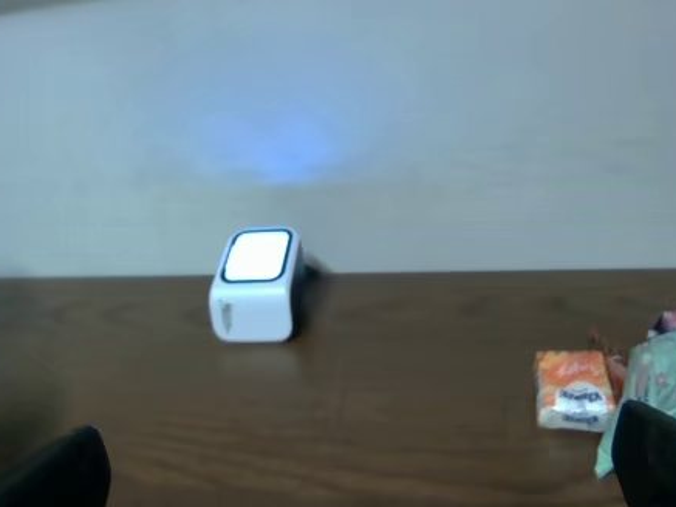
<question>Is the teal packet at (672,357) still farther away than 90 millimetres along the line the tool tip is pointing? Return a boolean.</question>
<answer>True</answer>
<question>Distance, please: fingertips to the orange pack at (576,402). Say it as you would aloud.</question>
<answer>Three hundred thirty-five millimetres.</answer>
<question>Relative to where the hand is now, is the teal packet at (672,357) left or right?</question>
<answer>Right.</answer>
